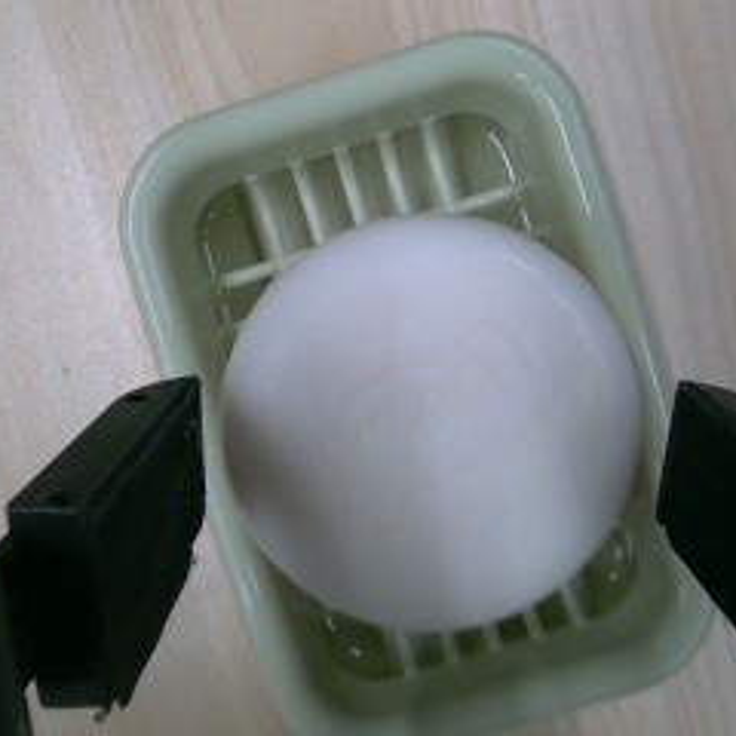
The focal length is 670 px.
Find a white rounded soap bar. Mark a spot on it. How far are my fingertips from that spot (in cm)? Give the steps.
Where the fingertips would meet: at (419, 406), depth ≈ 11.2 cm
White rounded soap bar: at (430, 415), depth ≈ 9.6 cm
Ahead = object depth - fingertip depth = 9.6 - 11.2 = -1.6 cm
Right of the fingertips ≈ 0.0 cm
Down from the fingertips ≈ 0.0 cm
Total distance = √(ahead² + right² + down²) = √((-1.6)² + 0.0² + 0.0²) = 1.6 cm
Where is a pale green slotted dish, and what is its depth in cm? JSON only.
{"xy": [394, 185], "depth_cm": 13.3}
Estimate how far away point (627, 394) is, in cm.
9.8
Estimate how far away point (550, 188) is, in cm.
12.0
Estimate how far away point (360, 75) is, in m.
0.115
